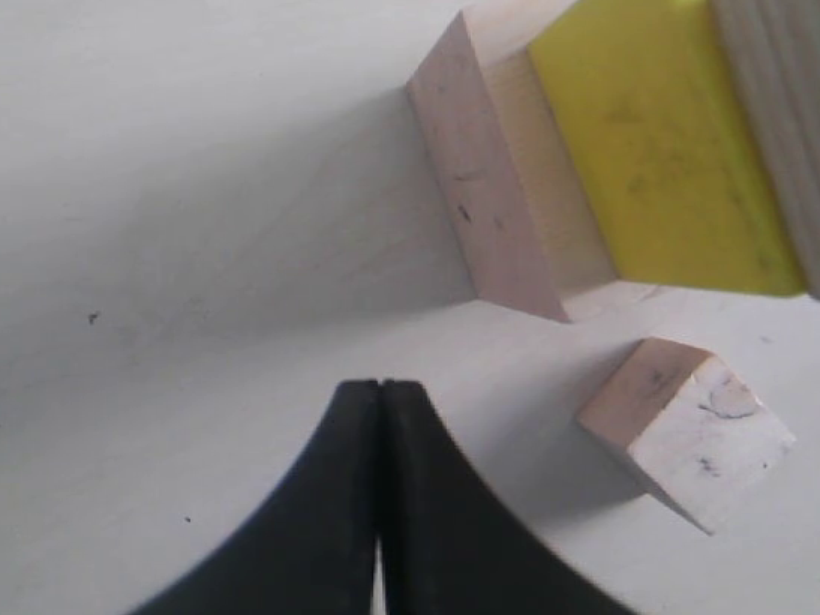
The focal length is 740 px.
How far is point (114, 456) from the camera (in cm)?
23.4
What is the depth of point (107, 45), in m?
0.235
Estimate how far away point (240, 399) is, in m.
0.239
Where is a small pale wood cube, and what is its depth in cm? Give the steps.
Location: (673, 414)
Edges: (640, 479), (734, 376)
Apparent size = sqrt((734 - 640)^2 + (479 - 376)^2) = 139 px
Actual size: about 4.2 cm
Depth = focal length * actual size / apparent size = 740 * 4.2 / 139 = 22.4 cm
